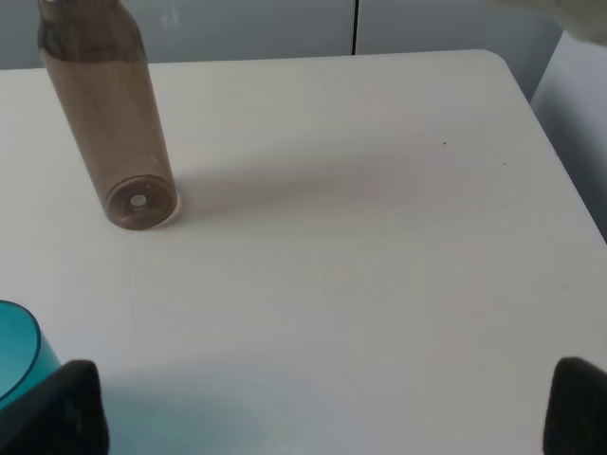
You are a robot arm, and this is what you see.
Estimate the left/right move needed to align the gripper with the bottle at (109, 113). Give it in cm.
12.4 centimetres left to line up with the bottle at (109, 113).
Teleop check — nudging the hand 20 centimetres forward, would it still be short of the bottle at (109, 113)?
Yes.
